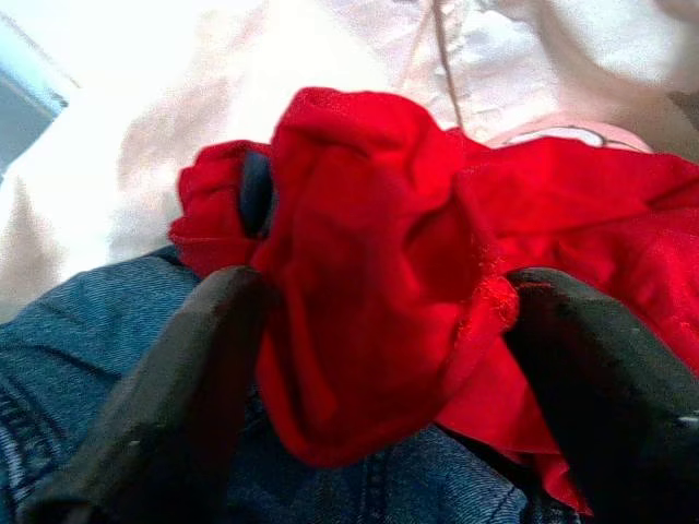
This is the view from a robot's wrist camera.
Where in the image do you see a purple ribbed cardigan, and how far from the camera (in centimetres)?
I can't see the purple ribbed cardigan here.
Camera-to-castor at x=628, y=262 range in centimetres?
This image doesn't seem to have a castor in it.
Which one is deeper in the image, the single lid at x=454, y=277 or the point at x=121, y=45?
The camera can't see the single lid from here.
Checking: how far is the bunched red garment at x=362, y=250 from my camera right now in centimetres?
10.0 centimeters
